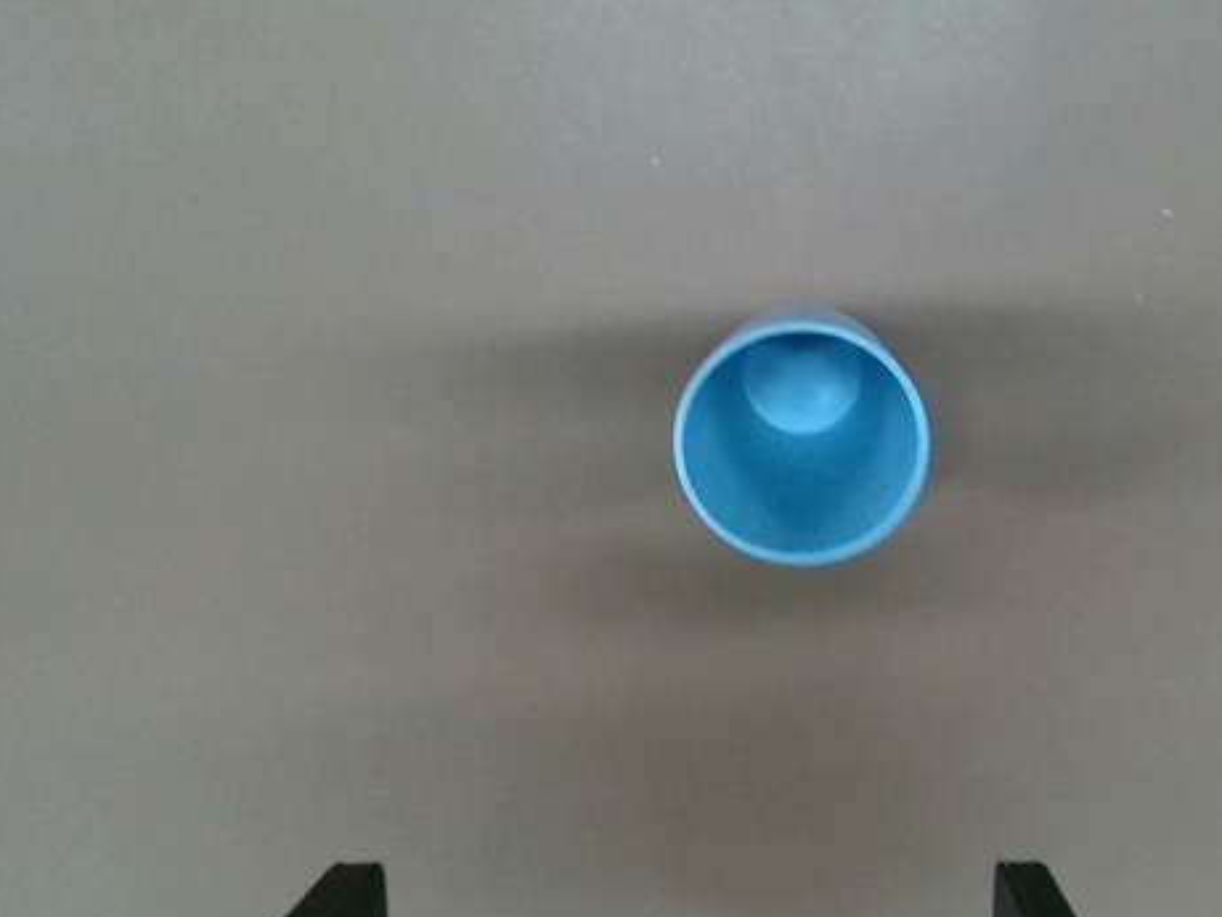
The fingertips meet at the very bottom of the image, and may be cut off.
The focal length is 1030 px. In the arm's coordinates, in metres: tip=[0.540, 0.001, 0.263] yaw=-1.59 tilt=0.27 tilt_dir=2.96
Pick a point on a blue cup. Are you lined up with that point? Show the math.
Blue cup: pixel (799, 420)
Where the gripper would land: (760, 418)
Offset right in the picture ≈ 0.015 m
Offset up in the picture ≈ -0.002 m
Picture right, in the arm's axes = (cos(yaw), sin(yaw)) = (cos(-1.59), sin(-1.59)) = (-0.019, -1.000)
Picture up, in the arm's axes = (-sin(yaw), cos(yaw)) = (1.000, -0.019)
Move = offset right × picture right + offset up × picture up = 0.015 × (-0.019, -1.000) + (-0.002) × (1.000, -0.019) = (-0.002, -0.015) m
Goal = tip + move = (0.540, 0.001) + (-0.002, -0.015) = (0.538, -0.014) m
Distance to move = √((-0.002)² + (-0.015)²) = 0.015 m
Lined up (within 0.02 m)? 0.015 < 0.02, so yes
